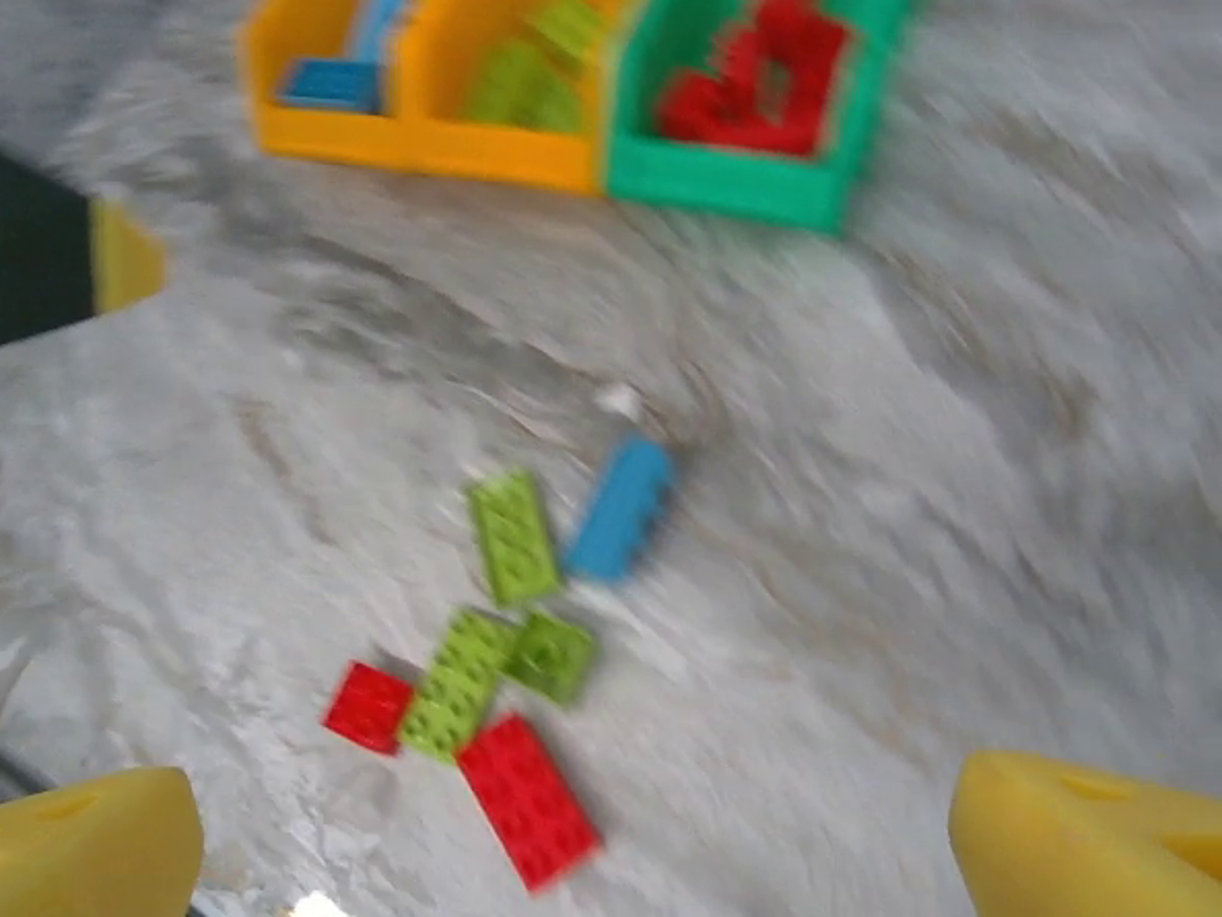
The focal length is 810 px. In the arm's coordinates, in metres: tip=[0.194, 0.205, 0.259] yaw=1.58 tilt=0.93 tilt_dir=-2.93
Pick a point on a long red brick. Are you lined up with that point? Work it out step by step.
Long red brick: at (526, 800)
Spot straight below the gripper: (744, 861)
Offset right in the picture ≈ -0.082 m
Offset up in the picture ≈ 0.024 m
Picture right, in the arm's axes = (cos(yaw), sin(yaw)) = (cos(1.58), sin(1.58)) = (-0.009, 1.000)
Picture up, in the arm's axes = (-sin(yaw), cos(yaw)) = (-1.000, -0.009)
Move = offset right × picture right + offset up × picture up = -0.082 × (-0.009, 1.000) + 0.024 × (-1.000, -0.009) = (-0.023, -0.082) m
Target = tip + move = (0.194, 0.205) + (-0.023, -0.082) = (0.171, 0.123) m
Length of the move = √((-0.023)² + (-0.082)²) = 0.085 m
Lined up (within 0.02 m)? 0.085 ≥ 0.02, so no
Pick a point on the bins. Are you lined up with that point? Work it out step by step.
Bins: at (728, 184)
Spot straight below the gripper: (744, 861)
Offset right in the picture ≈ 0.030 m
Offset up in the picture ≈ 0.297 m
Picture right, in the arm's axes = (cos(yaw), sin(yaw)) = (cos(1.58), sin(1.58)) = (-0.009, 1.000)
Picture up, in the arm's axes = (-sin(yaw), cos(yaw)) = (-1.000, -0.009)
Move = offset right × picture right + offset up × picture up = 0.030 × (-0.009, 1.000) + 0.297 × (-1.000, -0.009) = (-0.297, 0.027) m
Target = tip + move = (0.194, 0.205) + (-0.297, 0.027) = (-0.103, 0.232) m
Length of the move = √((-0.297)² + 0.027²) = 0.298 m
Lined up (within 0.02 m)? 0.298 ≥ 0.02, so no
